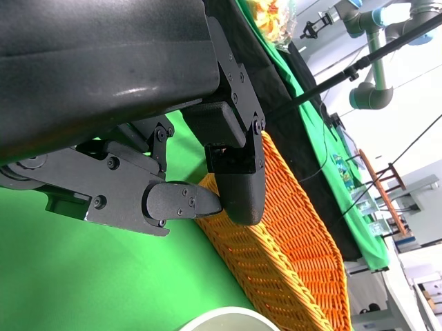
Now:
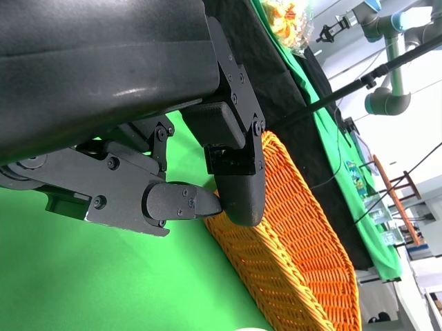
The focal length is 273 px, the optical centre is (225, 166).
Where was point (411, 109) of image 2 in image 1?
[394, 103]
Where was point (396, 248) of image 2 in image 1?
[383, 238]
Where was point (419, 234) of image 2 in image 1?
[406, 226]
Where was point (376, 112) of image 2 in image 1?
[361, 107]
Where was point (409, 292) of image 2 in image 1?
[397, 280]
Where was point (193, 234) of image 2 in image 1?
[178, 224]
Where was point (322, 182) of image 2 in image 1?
[310, 175]
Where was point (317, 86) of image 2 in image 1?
[302, 81]
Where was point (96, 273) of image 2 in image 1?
[75, 261]
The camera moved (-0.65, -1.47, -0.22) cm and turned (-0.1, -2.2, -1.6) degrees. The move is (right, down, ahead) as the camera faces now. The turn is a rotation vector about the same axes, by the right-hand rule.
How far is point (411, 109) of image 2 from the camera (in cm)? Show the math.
In image 1: (394, 103)
Lens distortion: small
With the camera's turn undone = (394, 103) rotated by (0.1, 2.2, 1.6) degrees = (411, 106)
Shift in y = 106 - 109 = -3 px, too small to triangulate
Depth ≈ 161.2 cm
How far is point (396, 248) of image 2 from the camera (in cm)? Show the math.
In image 1: (383, 238)
Lens distortion: small
With the camera's turn undone = (383, 238) rotated by (0.1, 2.2, 1.6) degrees = (395, 244)
Shift in y = 244 - 248 = -4 px, too small to triangulate
Depth ≈ 95.9 cm
